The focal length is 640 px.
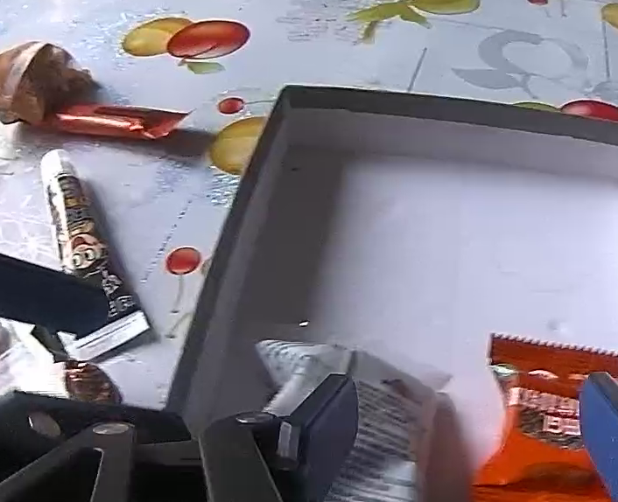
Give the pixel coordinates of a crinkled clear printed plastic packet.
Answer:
(370, 419)

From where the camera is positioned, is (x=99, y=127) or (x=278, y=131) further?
(x=99, y=127)

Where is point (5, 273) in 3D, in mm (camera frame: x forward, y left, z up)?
(174, 88, -7)

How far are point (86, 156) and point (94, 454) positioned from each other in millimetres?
320

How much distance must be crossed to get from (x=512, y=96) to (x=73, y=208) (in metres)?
0.268

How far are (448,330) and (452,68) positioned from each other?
215mm

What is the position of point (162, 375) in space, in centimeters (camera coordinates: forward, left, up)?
(26.9, 6.4, -5.2)

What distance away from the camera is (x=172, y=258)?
0.315 m

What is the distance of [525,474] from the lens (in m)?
0.202

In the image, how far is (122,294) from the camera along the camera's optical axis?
0.292 meters

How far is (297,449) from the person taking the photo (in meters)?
0.098

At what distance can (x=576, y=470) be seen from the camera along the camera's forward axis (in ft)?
0.645

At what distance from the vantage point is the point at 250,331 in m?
0.275

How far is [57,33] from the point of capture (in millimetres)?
495

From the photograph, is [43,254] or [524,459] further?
[43,254]

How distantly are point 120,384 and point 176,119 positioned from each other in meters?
0.165

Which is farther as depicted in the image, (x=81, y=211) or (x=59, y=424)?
(x=81, y=211)

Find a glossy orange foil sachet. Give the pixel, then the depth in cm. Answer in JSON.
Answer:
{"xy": [545, 428], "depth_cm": 20.9}

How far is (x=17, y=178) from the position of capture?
0.370 metres
